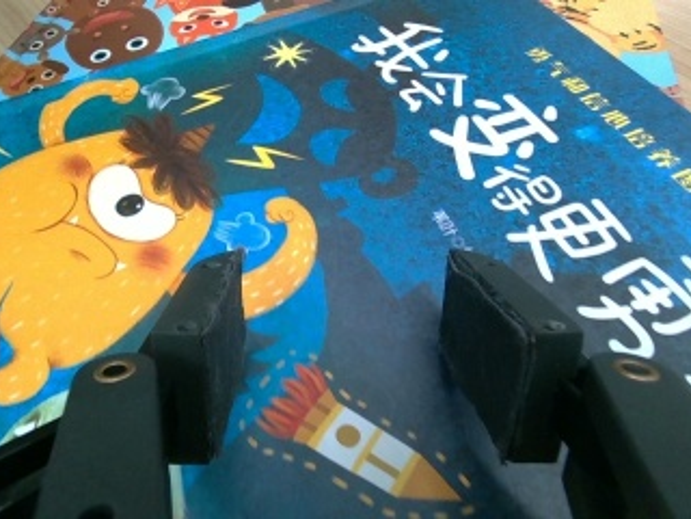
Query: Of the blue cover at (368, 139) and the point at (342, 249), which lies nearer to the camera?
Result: The point at (342, 249).
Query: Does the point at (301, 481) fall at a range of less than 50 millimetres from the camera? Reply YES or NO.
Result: NO.
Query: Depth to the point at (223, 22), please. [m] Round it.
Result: Roughly 0.20 metres.
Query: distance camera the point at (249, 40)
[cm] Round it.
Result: Roughly 18 centimetres.
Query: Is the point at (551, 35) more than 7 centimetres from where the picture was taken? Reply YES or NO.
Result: YES.
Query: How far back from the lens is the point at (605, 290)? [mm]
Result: Roughly 119 millimetres.
